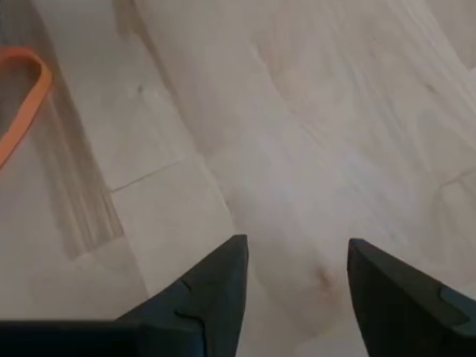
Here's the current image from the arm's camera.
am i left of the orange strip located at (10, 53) no
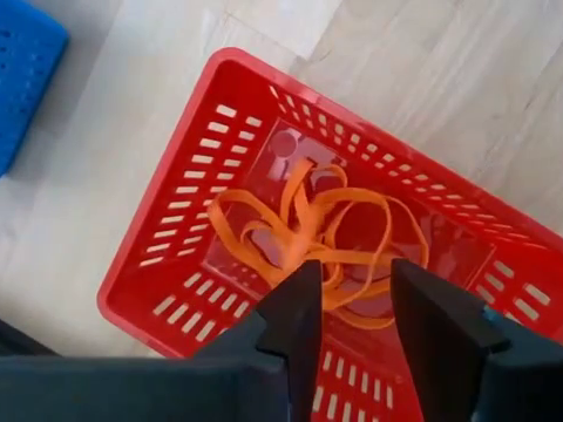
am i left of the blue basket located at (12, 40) no
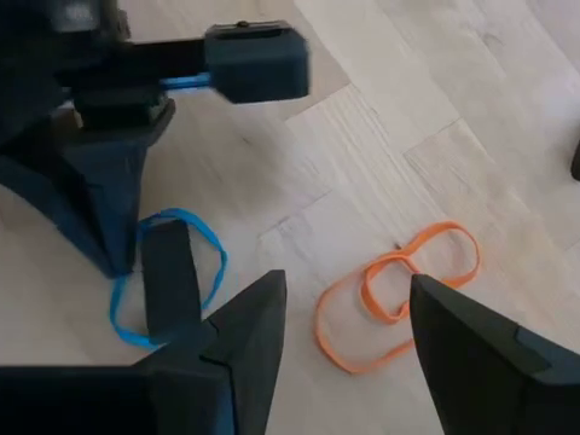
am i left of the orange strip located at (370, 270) yes
